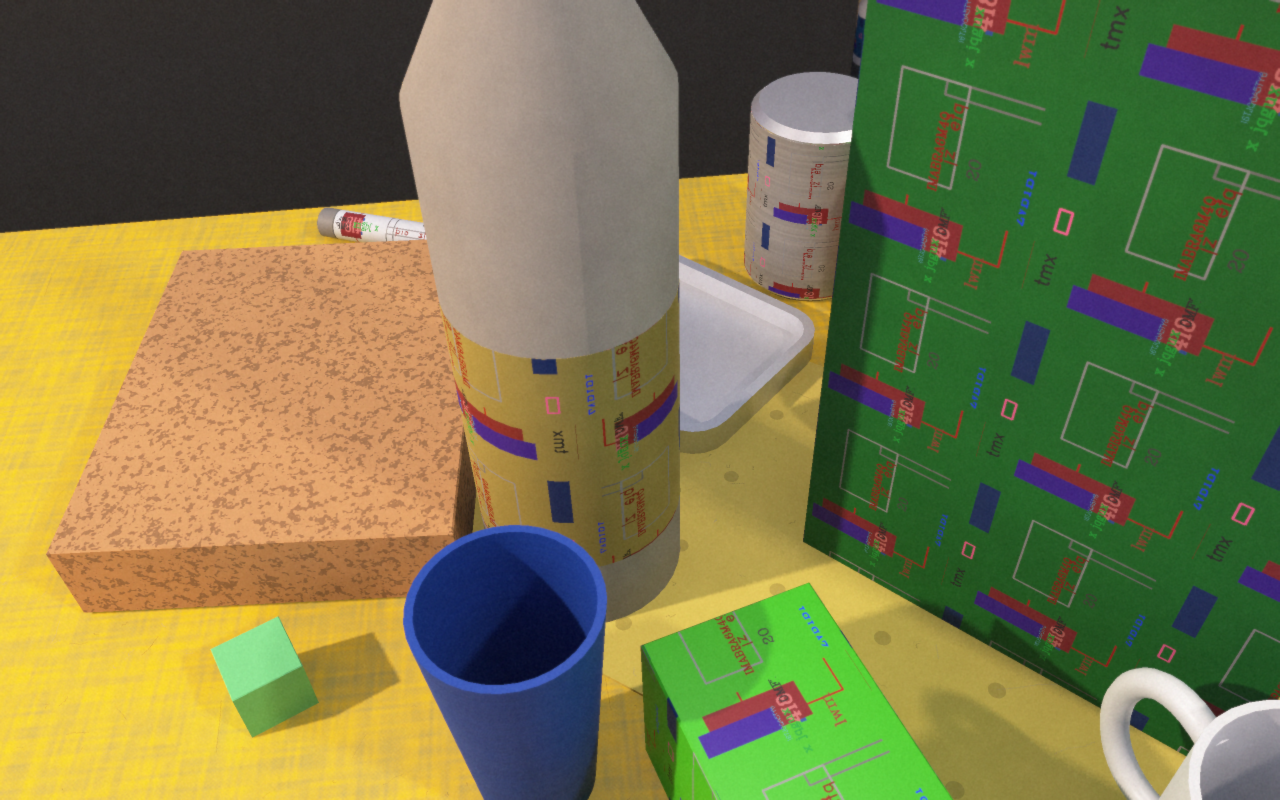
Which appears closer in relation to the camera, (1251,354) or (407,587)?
(1251,354)

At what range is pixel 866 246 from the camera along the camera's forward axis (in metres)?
0.377

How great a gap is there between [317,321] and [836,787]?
0.357m

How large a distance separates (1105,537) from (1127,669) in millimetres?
66

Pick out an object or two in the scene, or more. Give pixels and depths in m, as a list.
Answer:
- cup (511, 635): 0.401 m
- block (264, 676): 0.427 m

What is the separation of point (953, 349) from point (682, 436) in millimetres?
185

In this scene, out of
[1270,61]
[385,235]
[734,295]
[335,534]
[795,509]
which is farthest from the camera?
[385,235]

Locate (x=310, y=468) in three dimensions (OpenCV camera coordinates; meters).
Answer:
(-0.147, 0.031, 0.485)

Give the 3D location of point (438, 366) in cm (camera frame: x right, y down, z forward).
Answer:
(-9.9, -1.6, 53.2)

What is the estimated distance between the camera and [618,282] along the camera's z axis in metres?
0.351

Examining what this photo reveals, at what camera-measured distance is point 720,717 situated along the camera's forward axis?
356 millimetres

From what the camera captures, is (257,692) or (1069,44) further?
(257,692)

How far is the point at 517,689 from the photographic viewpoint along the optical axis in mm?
324

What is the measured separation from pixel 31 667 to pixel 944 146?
1.396 feet

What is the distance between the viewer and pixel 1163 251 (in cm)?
30.9

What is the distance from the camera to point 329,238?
0.691 m

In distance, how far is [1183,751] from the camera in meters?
0.419

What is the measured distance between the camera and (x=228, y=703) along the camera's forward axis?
1.478 ft
